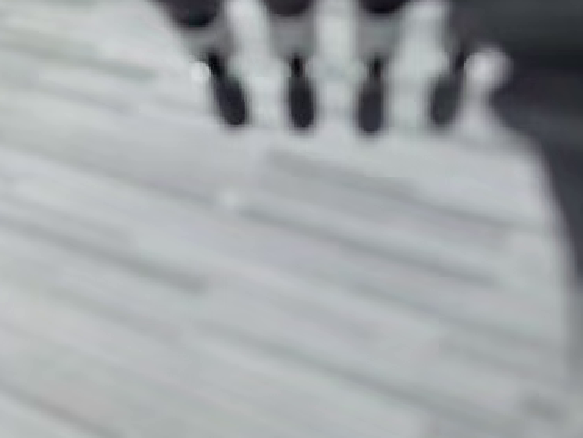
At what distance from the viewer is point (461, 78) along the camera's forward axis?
0.132 metres

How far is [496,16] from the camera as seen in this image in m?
0.098

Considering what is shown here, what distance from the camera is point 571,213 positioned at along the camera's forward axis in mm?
120

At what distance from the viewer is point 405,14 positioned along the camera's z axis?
11.9 centimetres

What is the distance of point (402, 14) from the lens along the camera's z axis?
119 mm

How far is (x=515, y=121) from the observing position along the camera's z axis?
0.366 ft

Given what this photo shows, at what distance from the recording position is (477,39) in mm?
111
